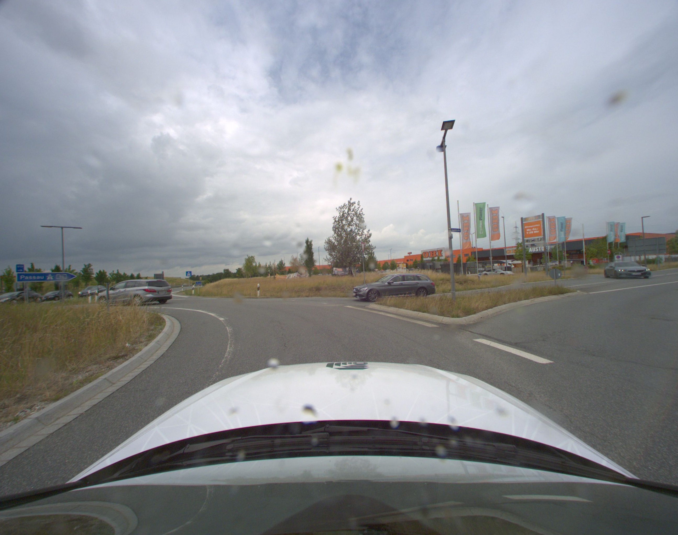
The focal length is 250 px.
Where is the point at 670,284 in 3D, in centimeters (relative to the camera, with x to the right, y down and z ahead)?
(2005, 115, 1557)

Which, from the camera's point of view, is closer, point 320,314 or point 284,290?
point 320,314

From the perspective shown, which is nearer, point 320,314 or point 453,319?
point 453,319

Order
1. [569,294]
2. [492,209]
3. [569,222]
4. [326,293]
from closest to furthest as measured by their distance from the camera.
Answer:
[569,294], [326,293], [492,209], [569,222]

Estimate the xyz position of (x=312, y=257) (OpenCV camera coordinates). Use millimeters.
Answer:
(-5072, -1264, 40718)

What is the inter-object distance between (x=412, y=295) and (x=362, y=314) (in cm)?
337

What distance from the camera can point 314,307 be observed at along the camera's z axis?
36.8ft

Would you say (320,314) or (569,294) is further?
(569,294)

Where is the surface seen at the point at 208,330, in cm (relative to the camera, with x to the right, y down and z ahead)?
(-373, 175, 697)

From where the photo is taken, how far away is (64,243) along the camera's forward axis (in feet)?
78.1

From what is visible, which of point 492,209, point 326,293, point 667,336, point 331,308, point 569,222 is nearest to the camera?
point 667,336

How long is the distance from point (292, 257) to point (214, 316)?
2350 inches

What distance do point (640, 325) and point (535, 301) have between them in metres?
4.58

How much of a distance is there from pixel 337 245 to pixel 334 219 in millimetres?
3845

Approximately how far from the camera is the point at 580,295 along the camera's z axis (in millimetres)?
12605

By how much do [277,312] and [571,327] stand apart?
9208 mm

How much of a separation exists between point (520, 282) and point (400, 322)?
20648mm

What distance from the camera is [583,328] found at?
6215 mm

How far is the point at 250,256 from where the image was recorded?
5476 cm

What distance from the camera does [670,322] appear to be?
22.0 feet

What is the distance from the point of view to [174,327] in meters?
7.60

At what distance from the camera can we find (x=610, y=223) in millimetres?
55073

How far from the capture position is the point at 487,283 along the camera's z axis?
24.5 meters
